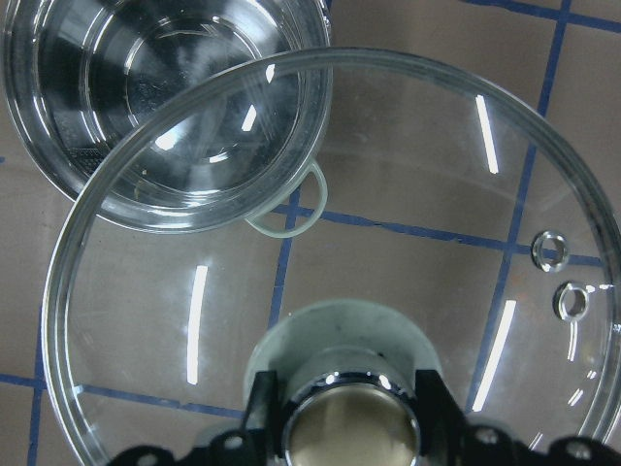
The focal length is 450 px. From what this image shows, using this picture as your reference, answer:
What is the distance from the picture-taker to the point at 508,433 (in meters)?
0.112

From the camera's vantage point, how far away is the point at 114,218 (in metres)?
0.346

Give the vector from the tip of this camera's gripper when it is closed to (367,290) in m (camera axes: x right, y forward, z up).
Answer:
(0.048, 0.333, -0.005)

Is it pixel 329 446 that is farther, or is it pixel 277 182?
pixel 277 182

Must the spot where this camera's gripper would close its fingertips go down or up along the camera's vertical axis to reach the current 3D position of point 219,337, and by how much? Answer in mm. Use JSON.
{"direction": "down", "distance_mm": 57}

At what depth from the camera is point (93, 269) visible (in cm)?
48.4

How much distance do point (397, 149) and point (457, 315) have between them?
0.195 m

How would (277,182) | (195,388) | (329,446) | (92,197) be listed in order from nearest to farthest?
(329,446) → (92,197) → (277,182) → (195,388)

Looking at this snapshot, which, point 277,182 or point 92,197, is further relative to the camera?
point 277,182

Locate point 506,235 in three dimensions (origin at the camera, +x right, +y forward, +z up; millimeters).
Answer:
(208, 486, -3)

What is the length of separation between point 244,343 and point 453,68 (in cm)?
39.3

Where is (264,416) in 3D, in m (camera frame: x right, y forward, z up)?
(-0.013, 0.126, -0.051)

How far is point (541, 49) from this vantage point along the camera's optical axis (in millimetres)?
457

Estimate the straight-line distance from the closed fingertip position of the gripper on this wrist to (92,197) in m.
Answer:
0.124

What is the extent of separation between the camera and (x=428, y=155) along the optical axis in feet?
1.512

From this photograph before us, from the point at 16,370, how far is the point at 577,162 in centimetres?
57.1

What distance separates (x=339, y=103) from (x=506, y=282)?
265mm

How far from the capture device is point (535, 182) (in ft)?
1.501

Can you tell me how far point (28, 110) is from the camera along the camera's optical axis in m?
0.340

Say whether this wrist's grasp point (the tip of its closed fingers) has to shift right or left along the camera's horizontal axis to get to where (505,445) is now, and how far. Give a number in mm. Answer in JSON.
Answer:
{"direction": "right", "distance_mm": 34}

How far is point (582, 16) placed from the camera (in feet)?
1.484

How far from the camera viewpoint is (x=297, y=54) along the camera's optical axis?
177 millimetres

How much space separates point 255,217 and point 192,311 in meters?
0.181

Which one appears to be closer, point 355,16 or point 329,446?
point 329,446

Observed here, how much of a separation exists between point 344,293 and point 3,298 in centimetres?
37.2

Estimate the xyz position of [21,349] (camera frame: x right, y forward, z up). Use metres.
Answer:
(-0.322, 0.498, -0.129)

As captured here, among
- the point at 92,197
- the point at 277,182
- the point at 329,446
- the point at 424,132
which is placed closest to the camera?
the point at 329,446
